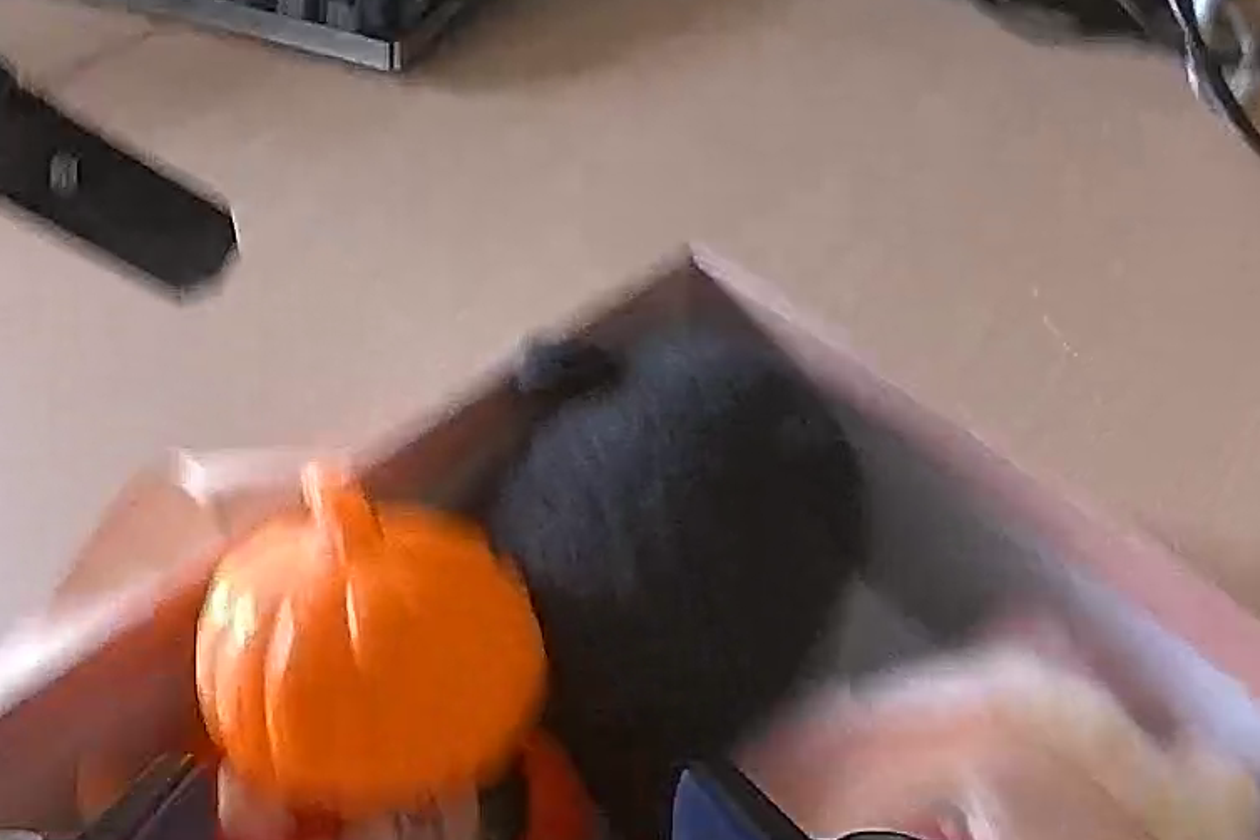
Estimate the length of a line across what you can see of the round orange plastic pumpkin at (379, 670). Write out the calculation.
Actual size ≈ 5.4 cm
Edges: (206, 598), (531, 734)
Apparent size = √((531 − 206)² + (734 − 598)²) = 352 px
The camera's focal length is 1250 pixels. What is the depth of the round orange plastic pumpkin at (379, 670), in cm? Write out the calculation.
Depth = focal length × actual size ÷ apparent size = 1250 × 5.4 ÷ 352 = 19.2 cm
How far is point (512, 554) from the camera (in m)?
0.214
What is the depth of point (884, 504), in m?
0.228
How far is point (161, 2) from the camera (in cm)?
49.5
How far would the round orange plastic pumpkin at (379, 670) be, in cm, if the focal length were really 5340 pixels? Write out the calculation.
Depth = focal length × actual size ÷ apparent size = 5340 × 5.4 ÷ 352 = 81.9 cm
